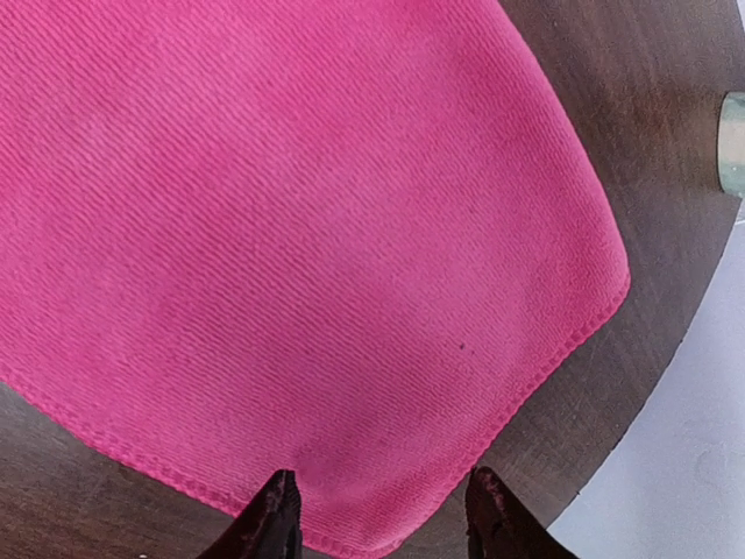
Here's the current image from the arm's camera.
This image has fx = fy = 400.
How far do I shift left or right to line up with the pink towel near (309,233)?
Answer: Left: 1.6 cm
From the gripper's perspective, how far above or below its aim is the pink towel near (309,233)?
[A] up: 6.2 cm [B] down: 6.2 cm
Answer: [A] up: 6.2 cm
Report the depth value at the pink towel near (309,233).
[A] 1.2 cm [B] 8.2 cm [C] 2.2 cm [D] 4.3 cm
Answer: [B] 8.2 cm
